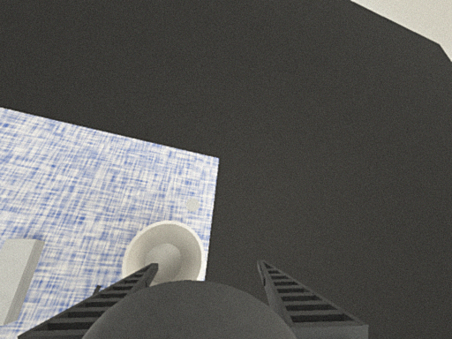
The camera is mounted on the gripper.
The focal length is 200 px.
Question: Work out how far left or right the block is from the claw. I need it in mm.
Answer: left by 185

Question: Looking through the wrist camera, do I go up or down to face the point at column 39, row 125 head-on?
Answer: up

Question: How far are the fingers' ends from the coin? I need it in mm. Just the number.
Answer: 171

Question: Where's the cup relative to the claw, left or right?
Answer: left

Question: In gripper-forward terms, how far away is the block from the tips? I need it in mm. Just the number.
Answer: 70

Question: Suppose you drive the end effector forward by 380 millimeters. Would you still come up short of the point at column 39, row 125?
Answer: nope

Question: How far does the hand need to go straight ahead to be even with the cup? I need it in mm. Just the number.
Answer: 128

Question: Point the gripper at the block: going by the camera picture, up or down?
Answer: down

